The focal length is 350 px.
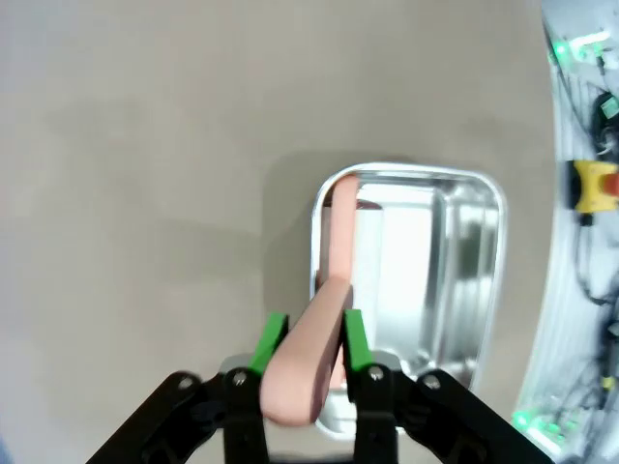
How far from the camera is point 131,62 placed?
0.217 m

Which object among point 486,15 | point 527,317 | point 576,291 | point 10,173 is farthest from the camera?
point 576,291

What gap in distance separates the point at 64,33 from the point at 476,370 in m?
0.419

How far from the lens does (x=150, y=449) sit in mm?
74

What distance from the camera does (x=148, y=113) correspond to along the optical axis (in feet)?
0.738

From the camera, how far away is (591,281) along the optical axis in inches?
19.20

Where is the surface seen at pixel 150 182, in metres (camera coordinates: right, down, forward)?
(-0.114, -0.039, 0.233)

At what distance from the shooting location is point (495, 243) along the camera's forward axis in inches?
8.43

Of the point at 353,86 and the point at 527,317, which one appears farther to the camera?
the point at 527,317

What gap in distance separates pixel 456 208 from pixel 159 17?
272mm

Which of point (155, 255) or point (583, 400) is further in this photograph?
point (583, 400)

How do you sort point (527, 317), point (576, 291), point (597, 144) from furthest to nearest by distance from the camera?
point (576, 291)
point (597, 144)
point (527, 317)

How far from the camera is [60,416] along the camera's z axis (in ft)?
0.813

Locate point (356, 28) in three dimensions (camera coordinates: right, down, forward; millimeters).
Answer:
(36, -160, 236)

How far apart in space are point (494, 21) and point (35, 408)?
1.894 ft

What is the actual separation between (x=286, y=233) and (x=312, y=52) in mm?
135

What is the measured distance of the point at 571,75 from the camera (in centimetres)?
42.2

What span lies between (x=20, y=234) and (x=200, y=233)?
16.2 centimetres

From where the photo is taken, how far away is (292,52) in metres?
0.233

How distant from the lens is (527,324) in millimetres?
297

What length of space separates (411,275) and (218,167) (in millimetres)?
168

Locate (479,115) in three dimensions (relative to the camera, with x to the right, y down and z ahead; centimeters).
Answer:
(14.2, -10.2, 25.8)
